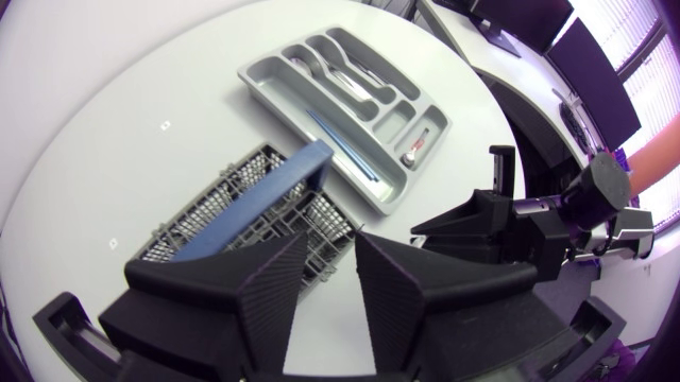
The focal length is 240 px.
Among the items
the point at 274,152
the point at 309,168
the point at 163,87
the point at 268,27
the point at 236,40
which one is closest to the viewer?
the point at 309,168

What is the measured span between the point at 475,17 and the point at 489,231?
4.472 ft

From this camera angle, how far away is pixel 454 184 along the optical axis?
1.463ft

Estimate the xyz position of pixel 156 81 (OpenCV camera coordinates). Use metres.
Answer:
(-0.379, -0.202, 0.399)

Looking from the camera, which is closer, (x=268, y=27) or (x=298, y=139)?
(x=298, y=139)

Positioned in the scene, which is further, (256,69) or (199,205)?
(256,69)

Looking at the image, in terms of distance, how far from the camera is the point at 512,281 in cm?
3.7

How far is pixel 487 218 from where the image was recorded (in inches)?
6.64

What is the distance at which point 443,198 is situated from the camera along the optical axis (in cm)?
42.5

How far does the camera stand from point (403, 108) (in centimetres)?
46.1

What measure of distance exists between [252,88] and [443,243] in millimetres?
360

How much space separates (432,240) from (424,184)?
0.246m

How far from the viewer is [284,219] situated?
232 millimetres

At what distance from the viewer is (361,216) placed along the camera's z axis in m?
0.377

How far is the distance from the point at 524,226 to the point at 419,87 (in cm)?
39.4

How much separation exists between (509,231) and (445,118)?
36.2 centimetres

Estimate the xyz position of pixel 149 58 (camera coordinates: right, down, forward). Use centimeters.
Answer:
(-44.6, -28.2, 42.0)

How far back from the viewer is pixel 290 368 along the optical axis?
0.848 ft

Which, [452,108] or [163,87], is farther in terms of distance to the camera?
[452,108]

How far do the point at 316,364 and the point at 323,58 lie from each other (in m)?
0.585

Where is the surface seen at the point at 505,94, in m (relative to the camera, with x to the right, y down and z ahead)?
(1.595, -0.714, 1.687)

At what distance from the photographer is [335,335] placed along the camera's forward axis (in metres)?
0.293

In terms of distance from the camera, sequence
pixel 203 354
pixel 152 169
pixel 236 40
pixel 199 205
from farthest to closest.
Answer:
pixel 236 40 > pixel 152 169 > pixel 199 205 > pixel 203 354
